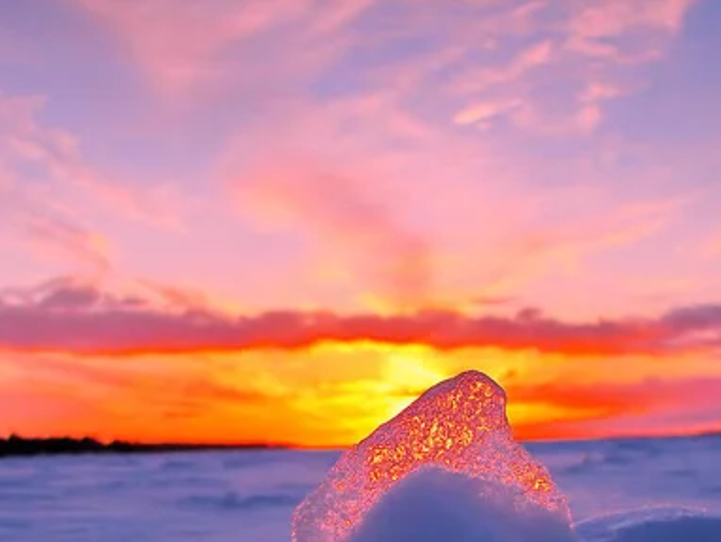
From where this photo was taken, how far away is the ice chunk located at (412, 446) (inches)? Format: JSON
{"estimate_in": 31.7}
